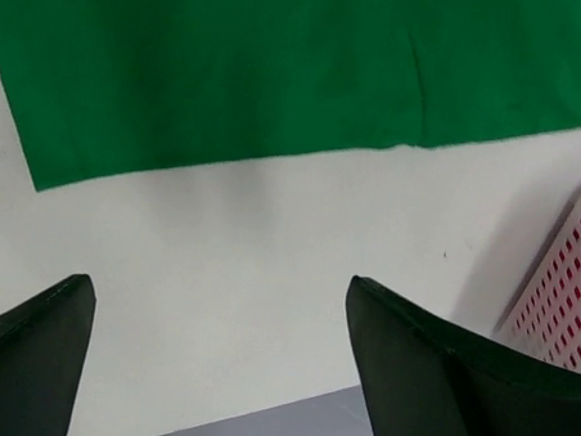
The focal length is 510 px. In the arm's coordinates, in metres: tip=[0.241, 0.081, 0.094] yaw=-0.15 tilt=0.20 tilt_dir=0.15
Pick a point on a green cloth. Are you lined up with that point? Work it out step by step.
Green cloth: at (166, 35)
Going straight down, the gripper lands at: (177, 102)
Gap right in the picture ~ -0.002 m
Gap up in the picture ~ 0.031 m
Picture right, in the arm's axes = (cos(yaw), sin(yaw)) = (cos(-0.15), sin(-0.15)) = (0.989, -0.149)
Picture up, in the arm's axes = (-sin(yaw), cos(yaw)) = (0.149, 0.989)
Move = gap right * picture right + gap up * picture up = -0.002 * (0.989, -0.149) + 0.031 * (0.149, 0.989) = (0.003, 0.031) m
Goal = tip + move = (0.241, 0.081) + (0.003, 0.031) = (0.244, 0.112) m
Length of the move = sqrt(0.003**2 + 0.031**2) = 0.031 m
Lined up (within 0.02 m)? 0.031 >= 0.02, so no
